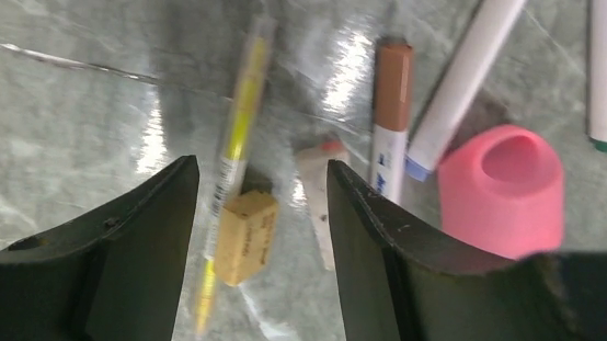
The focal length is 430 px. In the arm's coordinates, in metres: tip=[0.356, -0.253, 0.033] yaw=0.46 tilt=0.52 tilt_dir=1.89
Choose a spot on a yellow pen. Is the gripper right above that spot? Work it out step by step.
Yellow pen: pixel (256, 50)
Spot straight below the gripper: (260, 143)
Gap right in the picture ≈ -0.002 m
Gap up in the picture ≈ 0.037 m
Picture right, in the arm's axes = (cos(yaw), sin(yaw)) = (cos(0.46), sin(0.46)) = (0.896, 0.444)
Picture up, in the arm's axes = (-sin(yaw), cos(yaw)) = (-0.444, 0.896)
Move = gap right × picture right + gap up × picture up = -0.002 × (0.896, 0.444) + 0.037 × (-0.444, 0.896) = (-0.018, 0.032) m
New position = tip + move = (0.356, -0.253) + (-0.018, 0.032) = (0.338, -0.221) m
Distance to move = √((-0.018)² + 0.032²) = 0.037 m
Lined up (within 0.02 m)? 0.037 ≥ 0.02, so no
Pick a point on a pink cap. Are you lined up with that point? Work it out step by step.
Pink cap: pixel (501, 184)
Spot straight below the gripper: (260, 143)
Gap right in the picture ≈ 0.080 m
Gap up in the picture ≈ -0.003 m
Picture right, in the arm's axes = (cos(yaw), sin(yaw)) = (cos(0.46), sin(0.46)) = (0.896, 0.444)
Picture up, in the arm's axes = (-sin(yaw), cos(yaw)) = (-0.444, 0.896)
Move = gap right × picture right + gap up × picture up = 0.080 × (0.896, 0.444) + (-0.003) × (-0.444, 0.896) = (0.073, 0.033) m
New position = tip + move = (0.356, -0.253) + (0.073, 0.033) = (0.429, -0.220) m
Distance to move = √(0.073² + 0.033²) = 0.080 m
Lined up (within 0.02 m)? 0.080 ≥ 0.02, so no
